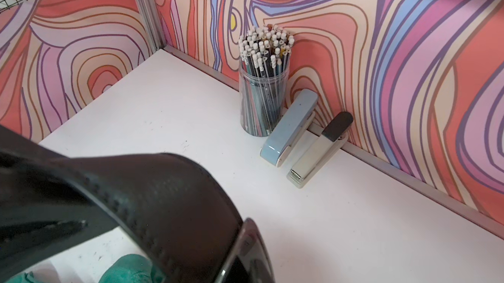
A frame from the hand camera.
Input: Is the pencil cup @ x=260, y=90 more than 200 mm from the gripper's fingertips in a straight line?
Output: Yes.
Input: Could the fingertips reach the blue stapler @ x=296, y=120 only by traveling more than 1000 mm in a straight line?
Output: No.
